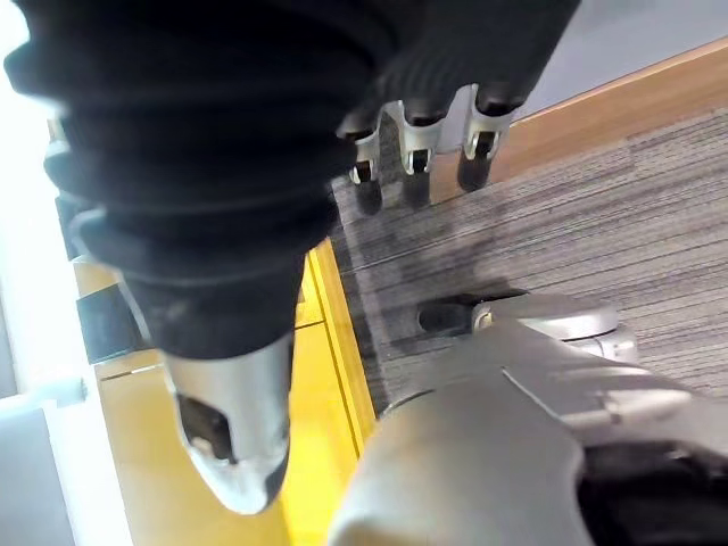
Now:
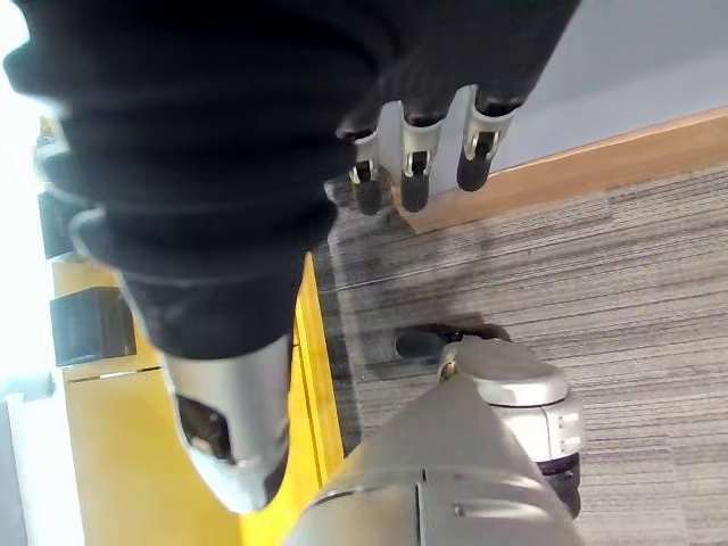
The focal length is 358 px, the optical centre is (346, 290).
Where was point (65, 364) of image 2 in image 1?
[97, 361]
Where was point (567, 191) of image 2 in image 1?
[585, 142]
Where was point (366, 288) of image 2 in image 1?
[384, 265]
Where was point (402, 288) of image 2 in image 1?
[421, 261]
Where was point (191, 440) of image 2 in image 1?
on the gripper
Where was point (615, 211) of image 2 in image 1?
[638, 159]
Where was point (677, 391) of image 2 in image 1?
[715, 340]
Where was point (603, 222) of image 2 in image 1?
[625, 172]
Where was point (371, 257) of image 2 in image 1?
[386, 233]
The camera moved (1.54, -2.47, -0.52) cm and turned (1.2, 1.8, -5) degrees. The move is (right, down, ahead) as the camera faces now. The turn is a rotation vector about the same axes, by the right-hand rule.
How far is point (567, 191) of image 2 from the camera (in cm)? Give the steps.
Match in image 1: (585, 142)
Lens distortion: small
Without the rotation = (585, 142) rotated by (-1.2, -1.8, 5) degrees = (579, 174)
Shift in y = 174 - 191 = -17 px
Pixels from centre = 174 - 290 = -116 px
Depth = (focal length * move down - pixels from centre * move ahead) / shift = (358 * (-2.47) - (-116) * (-0.52)) / (-17) = (-884.26 - 60.32) / (-17) = -944.58 / (-17) = 55.6 cm
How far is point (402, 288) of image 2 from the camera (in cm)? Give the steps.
Match in image 1: (421, 261)
Lens distortion: small
Without the rotation = (421, 261) rotated by (-1.2, -1.8, 5) degrees = (411, 275)
Shift in y = 275 - 288 = -13 px
Pixels from centre = 275 - 290 = -15 px
Depth = (focal length * move down - pixels from centre * move ahead) / shift = (358 * (-2.47) - (-15) * (-0.52)) / (-13) = (-884.26 - 7.8) / (-13) = -892.06 / (-13) = 68.6 cm
